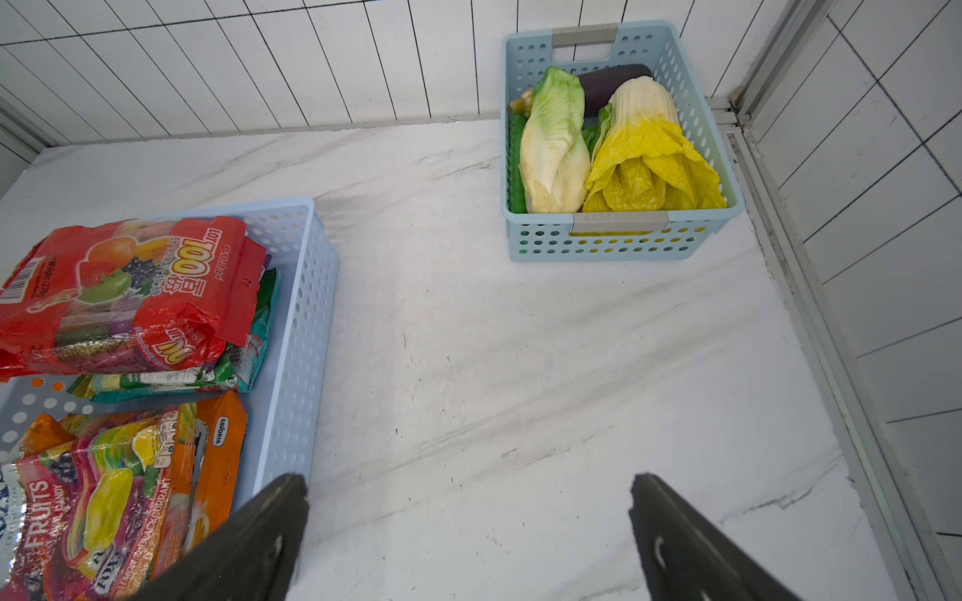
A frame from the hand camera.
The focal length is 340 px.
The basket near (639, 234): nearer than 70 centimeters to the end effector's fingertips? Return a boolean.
true

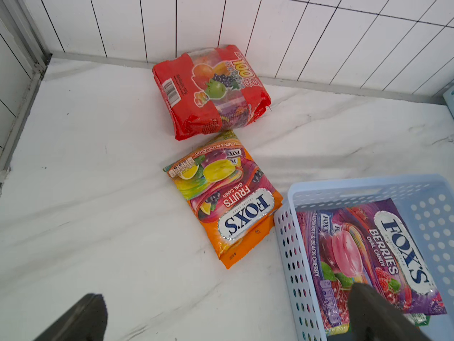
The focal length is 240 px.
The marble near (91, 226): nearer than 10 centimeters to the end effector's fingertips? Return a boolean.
false

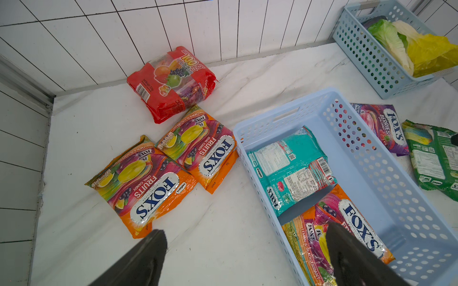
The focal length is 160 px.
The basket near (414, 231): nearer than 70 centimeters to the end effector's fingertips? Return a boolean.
true

